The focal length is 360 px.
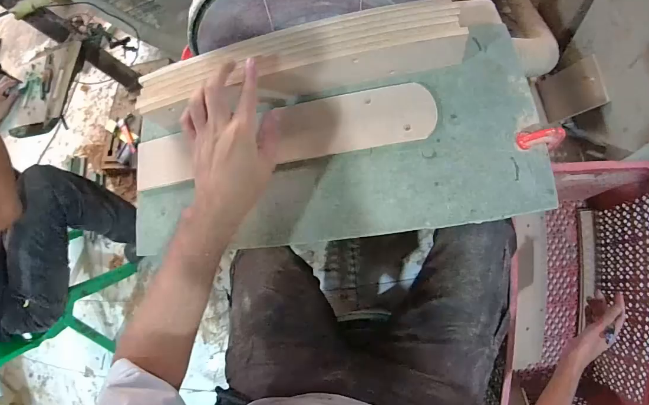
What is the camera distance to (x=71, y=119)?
129.3cm

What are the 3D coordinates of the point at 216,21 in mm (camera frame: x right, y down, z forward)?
(-114, -200, 351)

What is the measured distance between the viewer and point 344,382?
1.399 feet

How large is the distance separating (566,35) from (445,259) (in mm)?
933

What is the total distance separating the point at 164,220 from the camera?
41.9 centimetres

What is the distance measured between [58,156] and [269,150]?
149.1cm

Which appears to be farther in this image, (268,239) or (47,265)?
(47,265)

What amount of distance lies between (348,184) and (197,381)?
936 millimetres

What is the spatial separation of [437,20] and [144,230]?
42.7 cm

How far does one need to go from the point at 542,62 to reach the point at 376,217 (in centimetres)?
44.1

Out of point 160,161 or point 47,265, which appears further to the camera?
point 47,265

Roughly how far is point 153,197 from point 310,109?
0.738ft

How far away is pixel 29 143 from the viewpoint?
1.31 meters

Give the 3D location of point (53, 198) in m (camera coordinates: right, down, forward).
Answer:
(-0.547, -0.004, 0.589)

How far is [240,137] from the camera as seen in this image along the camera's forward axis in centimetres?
31.5

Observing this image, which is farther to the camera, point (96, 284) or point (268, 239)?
point (96, 284)

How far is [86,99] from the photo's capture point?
1295mm

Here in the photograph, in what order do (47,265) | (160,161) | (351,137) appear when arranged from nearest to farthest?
1. (351,137)
2. (160,161)
3. (47,265)

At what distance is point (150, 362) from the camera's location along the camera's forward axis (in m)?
0.30

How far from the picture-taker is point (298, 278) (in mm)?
603

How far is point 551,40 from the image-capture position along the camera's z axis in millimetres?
599

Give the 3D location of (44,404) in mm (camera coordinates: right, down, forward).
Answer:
(-1213, 938, 1072)

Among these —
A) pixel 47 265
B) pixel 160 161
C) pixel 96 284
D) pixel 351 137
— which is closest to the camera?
pixel 351 137
